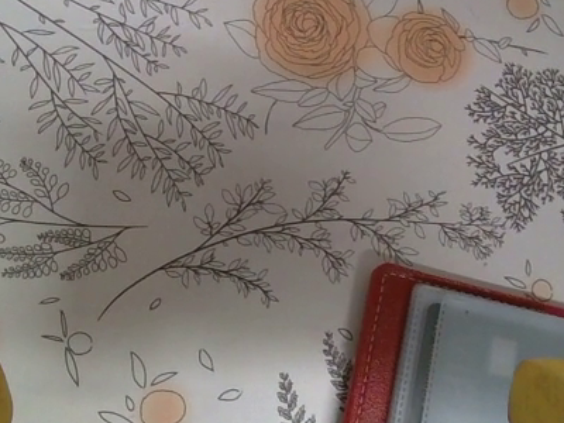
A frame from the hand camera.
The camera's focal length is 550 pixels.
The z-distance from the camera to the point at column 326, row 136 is 17.9 centimetres.
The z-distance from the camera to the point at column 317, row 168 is 17.7 centimetres.
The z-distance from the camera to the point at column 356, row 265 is 17.5 centimetres.
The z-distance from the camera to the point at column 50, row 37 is 16.9 centimetres.
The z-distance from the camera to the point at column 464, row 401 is 17.4 centimetres.
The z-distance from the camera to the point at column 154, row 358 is 16.1 centimetres.
